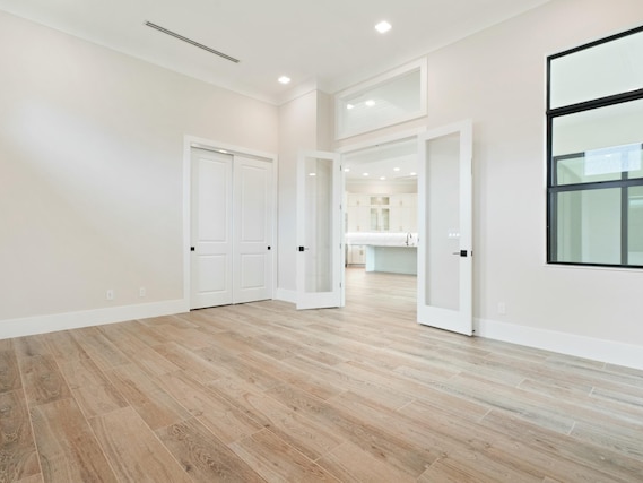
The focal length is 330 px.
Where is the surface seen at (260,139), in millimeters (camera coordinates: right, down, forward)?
(-1057, -1770, 5654)

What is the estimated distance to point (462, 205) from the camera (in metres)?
3.70

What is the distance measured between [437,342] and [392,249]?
20.9 ft

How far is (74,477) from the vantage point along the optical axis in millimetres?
1438

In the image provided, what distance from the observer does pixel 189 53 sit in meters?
4.40

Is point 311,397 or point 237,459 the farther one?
point 311,397

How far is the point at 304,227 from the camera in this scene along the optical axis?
514 centimetres

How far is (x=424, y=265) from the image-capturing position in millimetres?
4131

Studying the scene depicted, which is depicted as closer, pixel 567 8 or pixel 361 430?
pixel 361 430

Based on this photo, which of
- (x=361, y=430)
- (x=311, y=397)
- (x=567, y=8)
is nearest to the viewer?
(x=361, y=430)

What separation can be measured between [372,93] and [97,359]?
4851 mm

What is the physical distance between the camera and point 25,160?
11.5 feet

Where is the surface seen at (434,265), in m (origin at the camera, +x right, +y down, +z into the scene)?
(1.43, 0.30, 4.13)

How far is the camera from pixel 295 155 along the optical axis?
5600 mm

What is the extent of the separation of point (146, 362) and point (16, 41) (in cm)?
370

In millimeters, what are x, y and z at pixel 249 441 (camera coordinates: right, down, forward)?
(-380, 1052, 1715)

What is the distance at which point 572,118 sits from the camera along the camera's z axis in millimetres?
3167

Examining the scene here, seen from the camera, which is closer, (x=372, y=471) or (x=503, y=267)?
(x=372, y=471)

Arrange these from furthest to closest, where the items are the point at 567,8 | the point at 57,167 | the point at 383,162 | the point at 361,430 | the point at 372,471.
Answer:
the point at 383,162 → the point at 57,167 → the point at 567,8 → the point at 361,430 → the point at 372,471

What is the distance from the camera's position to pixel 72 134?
3.80 meters

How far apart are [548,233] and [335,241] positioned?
9.36 ft

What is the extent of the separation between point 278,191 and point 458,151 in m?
3.10

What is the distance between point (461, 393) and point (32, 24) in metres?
5.55
